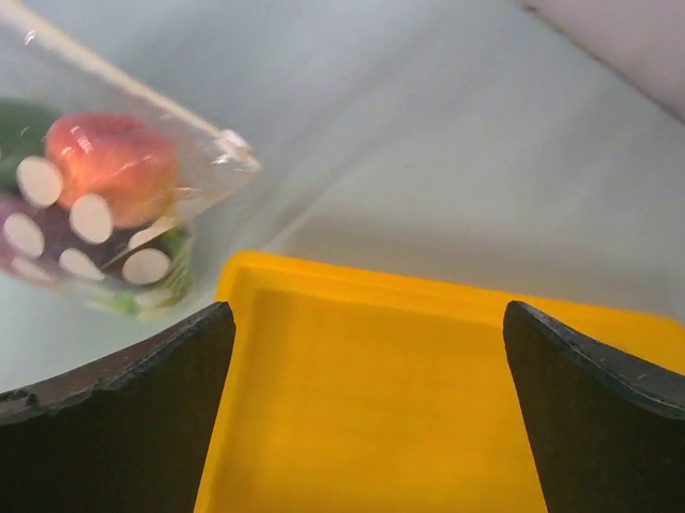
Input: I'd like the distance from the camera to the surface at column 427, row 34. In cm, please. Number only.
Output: 50.7
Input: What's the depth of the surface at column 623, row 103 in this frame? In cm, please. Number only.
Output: 48.0
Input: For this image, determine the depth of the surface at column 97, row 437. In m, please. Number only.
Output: 0.077
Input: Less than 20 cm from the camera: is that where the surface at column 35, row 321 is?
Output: no
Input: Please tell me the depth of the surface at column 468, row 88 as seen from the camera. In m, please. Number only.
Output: 0.486
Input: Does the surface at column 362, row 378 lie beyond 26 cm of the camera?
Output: yes
